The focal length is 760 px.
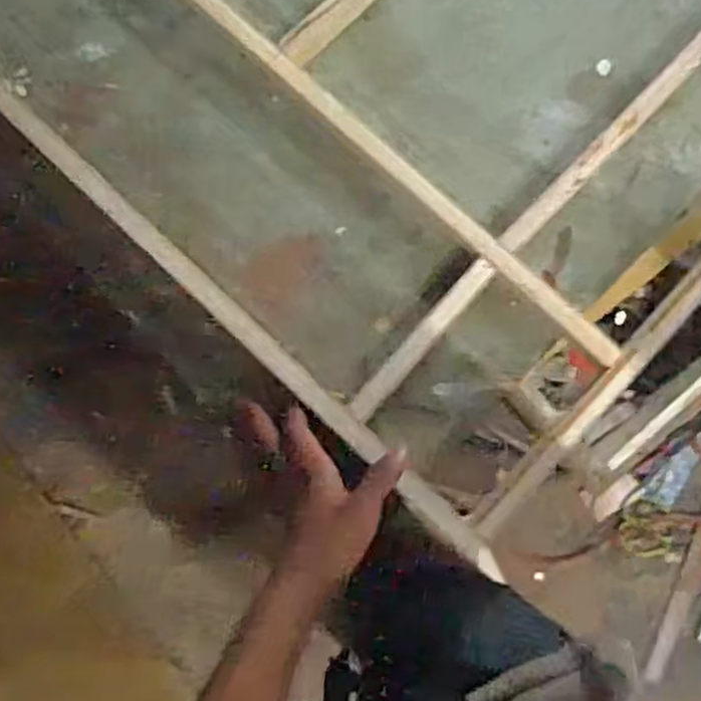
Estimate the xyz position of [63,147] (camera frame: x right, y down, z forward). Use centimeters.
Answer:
(-24.6, -17.7, 65.3)

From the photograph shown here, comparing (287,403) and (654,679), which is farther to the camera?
(654,679)

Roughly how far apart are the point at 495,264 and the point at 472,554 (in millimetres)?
226

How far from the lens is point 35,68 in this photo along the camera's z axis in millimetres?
667

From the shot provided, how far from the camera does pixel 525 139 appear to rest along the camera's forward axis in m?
0.647

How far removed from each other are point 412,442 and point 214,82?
35.4 centimetres

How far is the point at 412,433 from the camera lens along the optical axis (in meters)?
0.617

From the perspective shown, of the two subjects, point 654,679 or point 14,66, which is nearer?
point 14,66

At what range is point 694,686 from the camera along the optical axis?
1.393 m

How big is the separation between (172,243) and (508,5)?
1.223ft

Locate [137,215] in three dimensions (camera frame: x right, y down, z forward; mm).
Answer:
(-181, -118, 650)

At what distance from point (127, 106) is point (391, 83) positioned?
233mm

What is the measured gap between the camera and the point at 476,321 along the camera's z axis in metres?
0.645

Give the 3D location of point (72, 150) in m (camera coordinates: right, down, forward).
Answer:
(-0.238, -0.175, 0.653)

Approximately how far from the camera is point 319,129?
64.2 centimetres

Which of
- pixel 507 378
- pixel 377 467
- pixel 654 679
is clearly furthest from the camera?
pixel 654 679

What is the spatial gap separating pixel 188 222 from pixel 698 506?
1.137m

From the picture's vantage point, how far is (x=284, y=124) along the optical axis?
0.643m

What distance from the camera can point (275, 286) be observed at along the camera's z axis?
2.131ft

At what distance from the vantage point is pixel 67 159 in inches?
25.39

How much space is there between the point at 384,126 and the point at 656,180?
246 millimetres

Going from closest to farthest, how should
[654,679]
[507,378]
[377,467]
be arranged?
[377,467], [507,378], [654,679]

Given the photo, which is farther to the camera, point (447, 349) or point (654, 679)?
point (654, 679)
